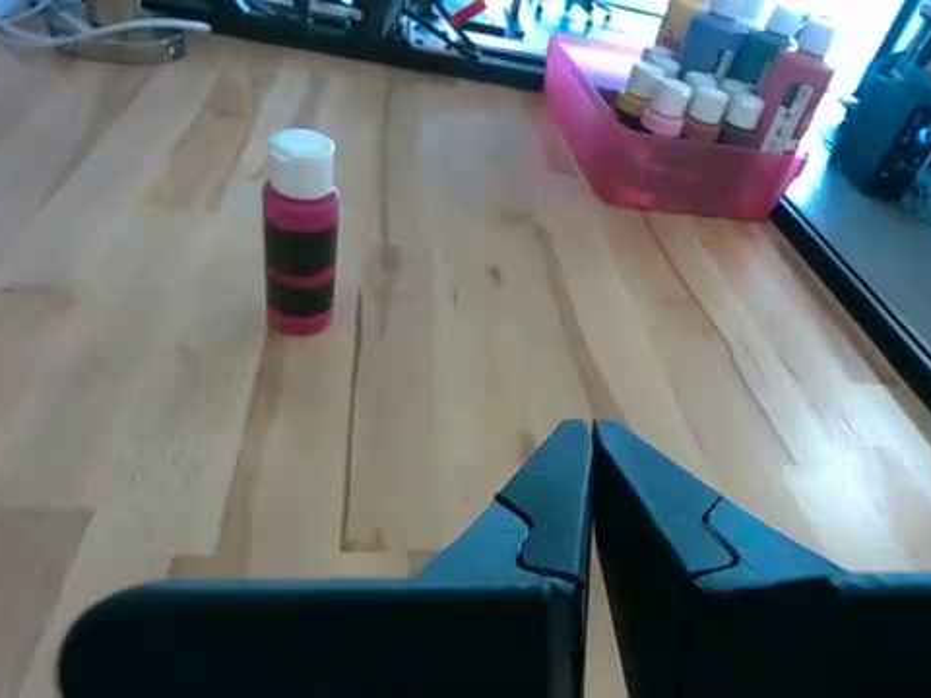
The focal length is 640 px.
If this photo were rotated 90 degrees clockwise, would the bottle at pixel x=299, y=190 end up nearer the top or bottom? Top.
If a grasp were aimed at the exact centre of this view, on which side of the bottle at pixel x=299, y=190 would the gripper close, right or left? Right.
